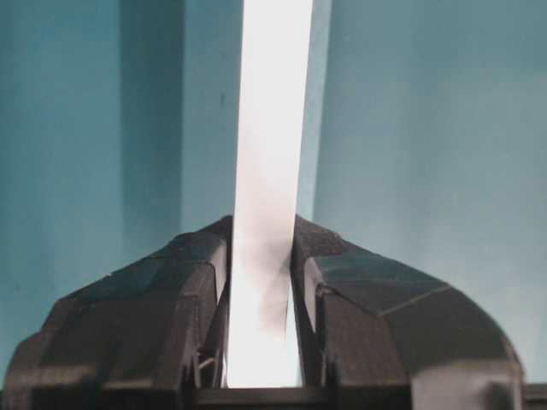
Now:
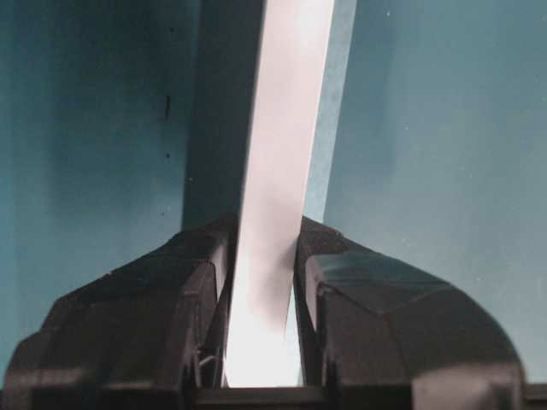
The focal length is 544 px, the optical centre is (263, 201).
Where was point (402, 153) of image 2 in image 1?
[360, 136]
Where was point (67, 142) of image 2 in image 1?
[168, 142]
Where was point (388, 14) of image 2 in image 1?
[344, 58]
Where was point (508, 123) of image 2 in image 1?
[421, 115]
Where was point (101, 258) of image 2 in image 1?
[188, 209]
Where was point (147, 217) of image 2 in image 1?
[214, 183]
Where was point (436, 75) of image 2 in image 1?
[375, 90]
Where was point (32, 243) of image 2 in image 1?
[148, 202]
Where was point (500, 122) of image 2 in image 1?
[416, 115]
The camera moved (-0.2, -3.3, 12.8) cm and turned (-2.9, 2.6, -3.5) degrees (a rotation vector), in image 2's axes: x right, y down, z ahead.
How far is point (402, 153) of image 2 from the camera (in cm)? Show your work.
In image 1: (360, 136)
Lens distortion: small
Without the rotation = (360, 136) rotated by (2.9, -2.6, 3.5) degrees = (340, 114)
Shift in x = 340 − 402 = -62 px
Pixels from centre = 340 − 263 = 77 px
Depth = (focal length × move right − pixels from centre × move ahead) ÷ shift = (544 × (-0.2) − 77 × 12.8) ÷ (-62) = (-108.8 − 985.6) ÷ (-62) = -1094.4 ÷ (-62) = 17.7 cm
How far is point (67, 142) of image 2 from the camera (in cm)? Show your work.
In image 1: (168, 142)
Lens distortion: small
Without the rotation = (168, 142) rotated by (2.9, -2.6, 3.5) degrees = (146, 107)
Shift in x = 146 − 67 = 79 px
Pixels from centre = 146 − 263 = -117 px
Depth = (focal length × move right − pixels from centre × move ahead) ÷ shift = (544 × (-0.2) − (-117) × 12.8) ÷ 79 = (-108.8 − (-1497.6)) ÷ 79 = 1388.8 ÷ 79 = 17.6 cm
